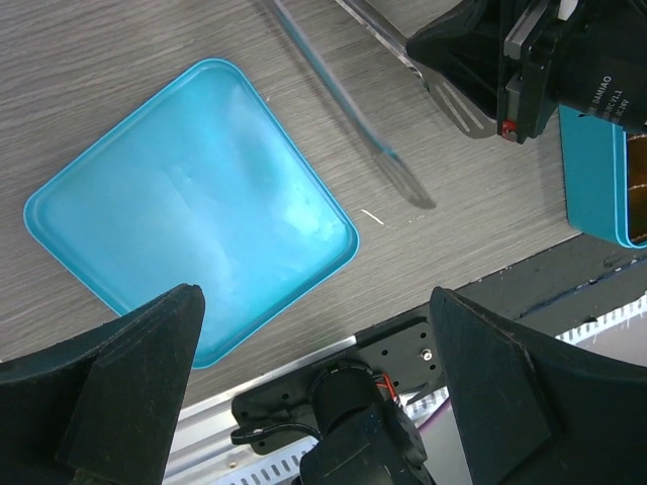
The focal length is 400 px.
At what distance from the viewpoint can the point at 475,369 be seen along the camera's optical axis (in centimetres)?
10.7

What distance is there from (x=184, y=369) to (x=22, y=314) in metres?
0.250

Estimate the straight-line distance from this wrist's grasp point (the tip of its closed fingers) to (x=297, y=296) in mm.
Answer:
186

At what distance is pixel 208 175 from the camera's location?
0.965 ft

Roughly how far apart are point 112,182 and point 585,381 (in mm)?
299

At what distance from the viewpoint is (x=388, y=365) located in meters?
0.385

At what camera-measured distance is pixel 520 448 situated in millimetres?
83

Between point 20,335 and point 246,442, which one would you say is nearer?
point 20,335

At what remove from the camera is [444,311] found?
0.133 meters

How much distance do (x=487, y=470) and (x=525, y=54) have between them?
0.497 feet

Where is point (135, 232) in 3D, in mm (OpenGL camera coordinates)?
(-141, 9, -296)

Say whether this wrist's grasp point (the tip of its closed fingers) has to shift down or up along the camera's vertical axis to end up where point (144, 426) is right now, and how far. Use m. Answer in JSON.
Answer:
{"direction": "down", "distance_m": 0.028}

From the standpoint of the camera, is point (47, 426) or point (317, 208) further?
point (317, 208)

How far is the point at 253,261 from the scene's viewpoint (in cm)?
32.3

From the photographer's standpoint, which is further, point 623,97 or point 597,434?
point 623,97

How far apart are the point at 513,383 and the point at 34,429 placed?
0.090 m

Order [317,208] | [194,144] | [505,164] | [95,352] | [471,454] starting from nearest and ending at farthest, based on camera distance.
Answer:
[95,352] → [471,454] → [194,144] → [317,208] → [505,164]

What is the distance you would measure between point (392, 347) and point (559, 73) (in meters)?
0.273

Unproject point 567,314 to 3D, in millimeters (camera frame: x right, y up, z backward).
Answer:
(255, -73, -412)

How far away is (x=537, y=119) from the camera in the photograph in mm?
190

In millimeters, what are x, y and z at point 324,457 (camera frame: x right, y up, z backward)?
(0, -142, -263)

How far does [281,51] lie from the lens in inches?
10.99

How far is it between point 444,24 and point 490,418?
0.200 meters

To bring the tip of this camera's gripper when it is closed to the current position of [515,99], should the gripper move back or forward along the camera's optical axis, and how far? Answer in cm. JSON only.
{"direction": "forward", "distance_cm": 3.7}

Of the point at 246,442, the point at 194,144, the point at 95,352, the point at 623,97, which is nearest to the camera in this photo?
the point at 95,352

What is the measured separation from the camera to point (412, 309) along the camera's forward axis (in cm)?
37.2

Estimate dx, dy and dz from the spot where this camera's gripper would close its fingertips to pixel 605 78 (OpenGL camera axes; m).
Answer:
(0.121, 0.088, -0.015)
